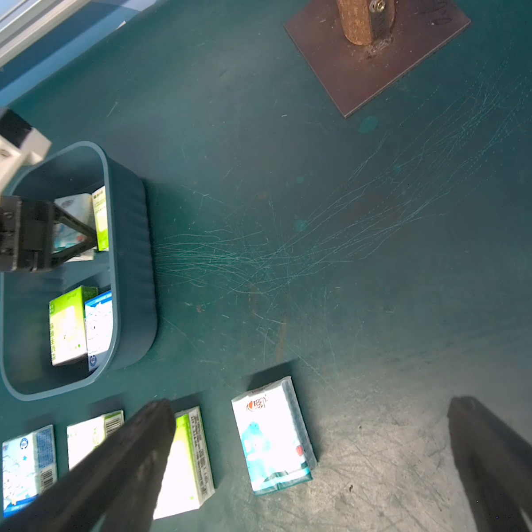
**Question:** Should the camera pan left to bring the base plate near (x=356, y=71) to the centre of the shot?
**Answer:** no

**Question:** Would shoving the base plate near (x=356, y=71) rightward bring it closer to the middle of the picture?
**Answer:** no

